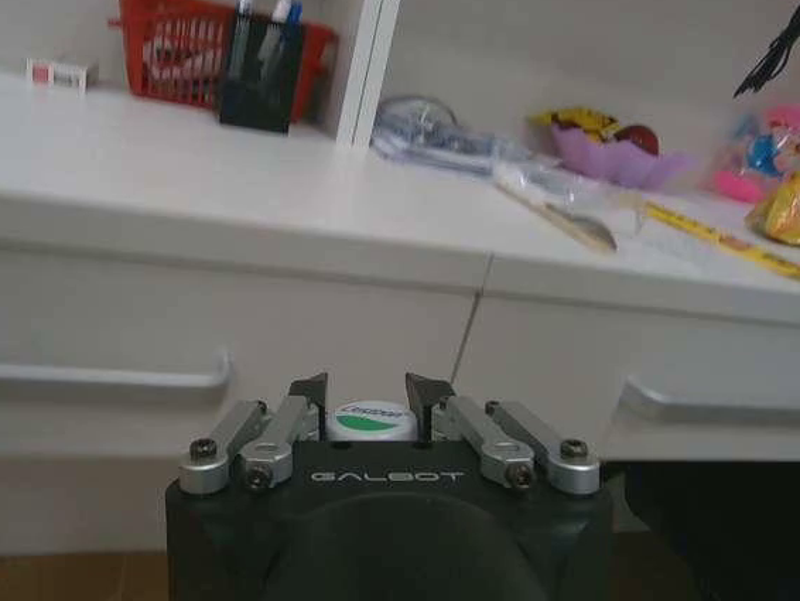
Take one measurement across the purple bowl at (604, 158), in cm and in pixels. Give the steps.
True size ≈ 16.2 cm
Endpoints: (557, 146), (672, 175)
Apparent size = √((672 - 557)² + (175 - 146)²) = 119 px
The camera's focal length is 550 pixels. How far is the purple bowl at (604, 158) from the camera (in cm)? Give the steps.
Depth = focal length × true size / apparent size = 550 × 16.2 / 119 = 74.9 cm
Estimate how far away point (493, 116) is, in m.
0.897
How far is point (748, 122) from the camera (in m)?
1.013
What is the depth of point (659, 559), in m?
1.129
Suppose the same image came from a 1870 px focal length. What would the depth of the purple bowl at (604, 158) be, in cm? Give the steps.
Depth = focal length × true size / apparent size = 1870 × 16.2 / 119 = 254.6 cm
